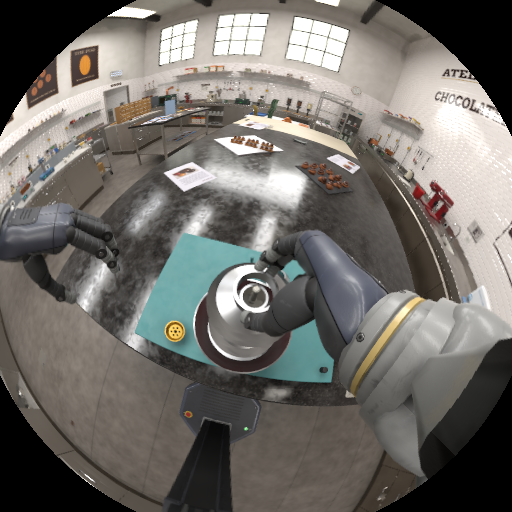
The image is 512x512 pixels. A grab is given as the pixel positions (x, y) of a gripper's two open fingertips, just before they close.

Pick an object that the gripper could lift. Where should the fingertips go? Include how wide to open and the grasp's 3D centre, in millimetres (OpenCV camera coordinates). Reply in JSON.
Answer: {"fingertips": [[170, 344], [182, 320]], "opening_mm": 77, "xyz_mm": [-218, 210, 401]}

